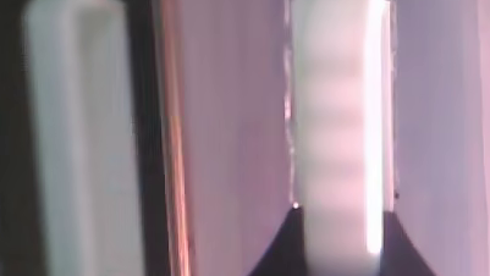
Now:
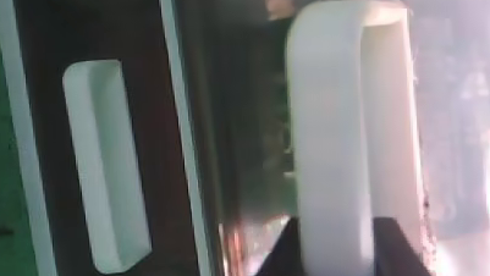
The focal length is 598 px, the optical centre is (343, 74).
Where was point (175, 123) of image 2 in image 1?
out of view
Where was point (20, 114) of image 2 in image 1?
out of view
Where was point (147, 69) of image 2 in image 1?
out of view
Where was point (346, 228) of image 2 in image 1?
moved
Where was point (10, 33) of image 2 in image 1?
out of view
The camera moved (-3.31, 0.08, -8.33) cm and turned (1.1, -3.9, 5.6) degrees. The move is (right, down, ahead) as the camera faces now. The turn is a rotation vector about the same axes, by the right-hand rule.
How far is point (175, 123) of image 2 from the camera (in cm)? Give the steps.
Same point in image 1: out of view, so can't triangulate
Depth ≈ 30.2 cm
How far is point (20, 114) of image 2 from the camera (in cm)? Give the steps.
Same point in image 1: out of view, so can't triangulate
Depth ≈ 31.4 cm
